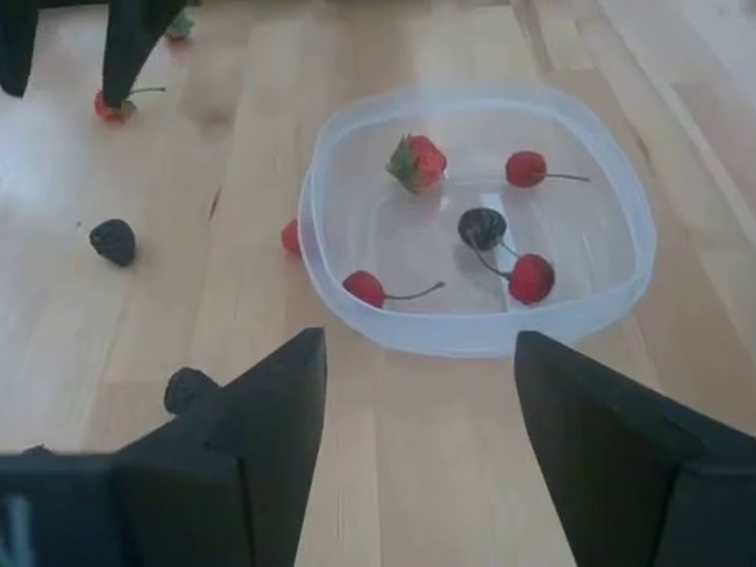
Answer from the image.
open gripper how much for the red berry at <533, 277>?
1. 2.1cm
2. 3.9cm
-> 1.
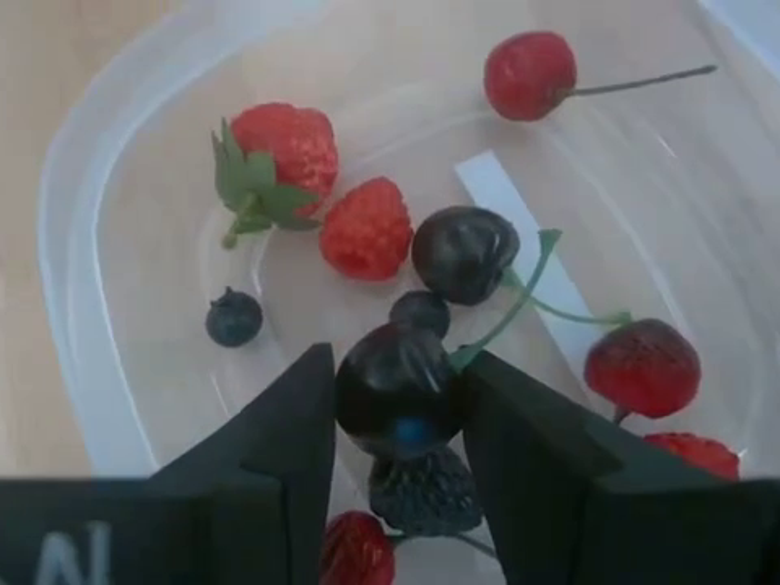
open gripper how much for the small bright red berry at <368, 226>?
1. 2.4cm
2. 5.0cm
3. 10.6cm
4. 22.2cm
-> 1.
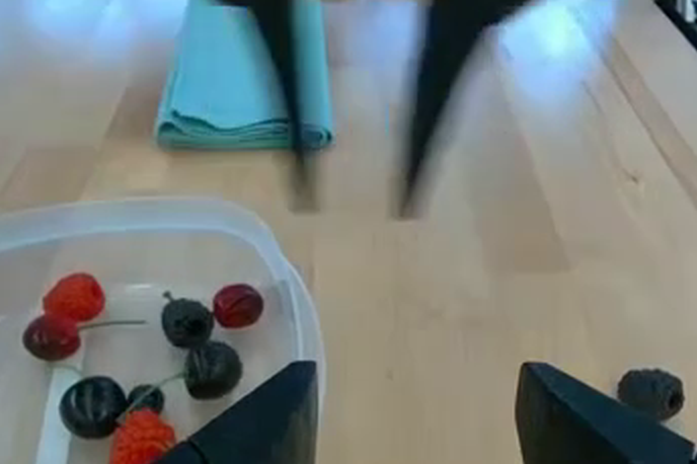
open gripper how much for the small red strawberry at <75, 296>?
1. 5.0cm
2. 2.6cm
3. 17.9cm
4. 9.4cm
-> 2.
